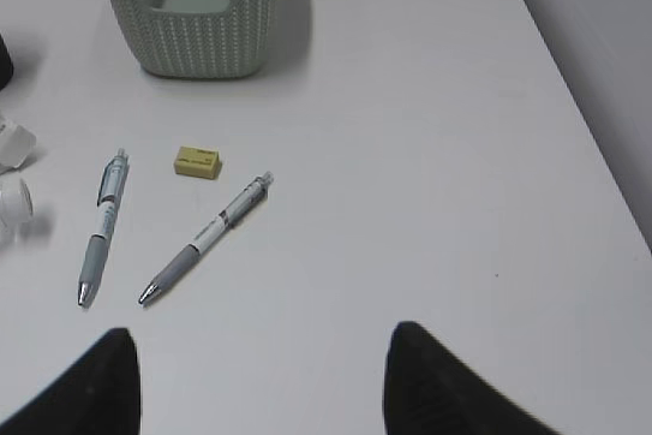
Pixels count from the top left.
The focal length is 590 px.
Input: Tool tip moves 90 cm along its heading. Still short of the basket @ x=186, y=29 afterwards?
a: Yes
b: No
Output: b
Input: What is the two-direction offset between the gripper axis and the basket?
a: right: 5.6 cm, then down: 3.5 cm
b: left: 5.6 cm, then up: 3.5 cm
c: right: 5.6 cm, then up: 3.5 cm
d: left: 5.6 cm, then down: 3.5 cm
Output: b
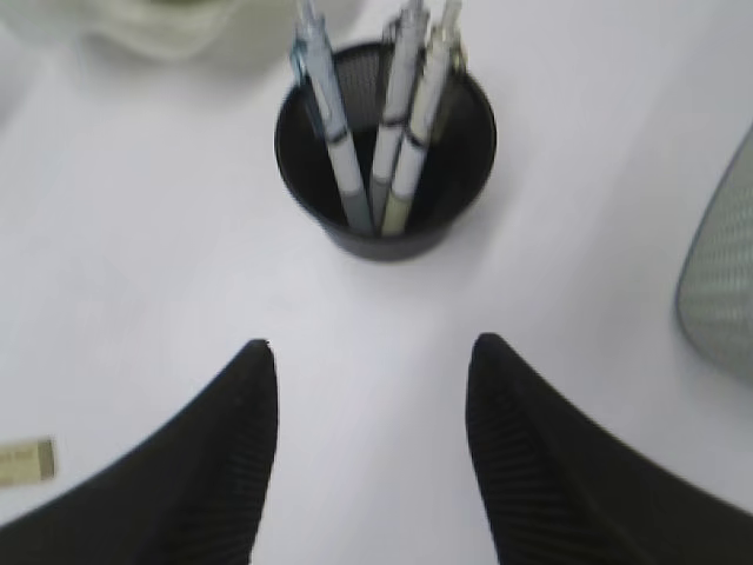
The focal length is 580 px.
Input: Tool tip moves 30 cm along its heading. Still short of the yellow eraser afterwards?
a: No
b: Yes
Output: a
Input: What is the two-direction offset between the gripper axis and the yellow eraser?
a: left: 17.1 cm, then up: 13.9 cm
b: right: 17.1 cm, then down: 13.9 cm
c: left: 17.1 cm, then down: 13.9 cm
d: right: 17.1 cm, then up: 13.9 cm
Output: c
